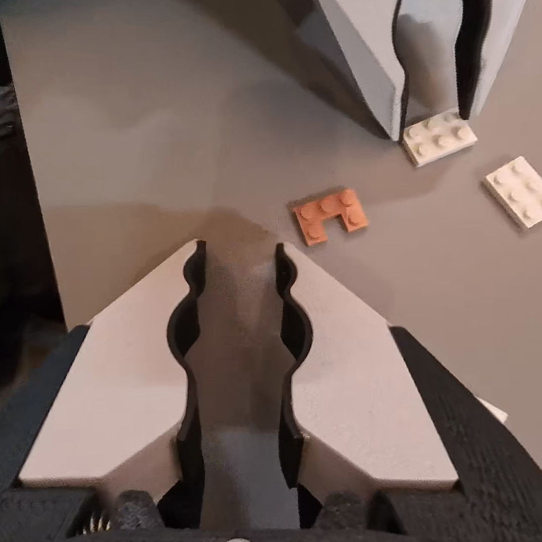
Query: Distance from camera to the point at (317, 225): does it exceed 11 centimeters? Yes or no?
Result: yes
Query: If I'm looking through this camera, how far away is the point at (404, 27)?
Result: approx. 18.2 centimeters
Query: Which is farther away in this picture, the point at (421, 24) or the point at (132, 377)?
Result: the point at (421, 24)
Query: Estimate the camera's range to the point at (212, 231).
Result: approx. 16.1 centimeters
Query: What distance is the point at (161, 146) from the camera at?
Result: approx. 17.1 centimeters
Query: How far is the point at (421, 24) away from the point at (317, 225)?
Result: approx. 10.2 centimeters
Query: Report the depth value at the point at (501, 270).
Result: approx. 15.4 centimeters
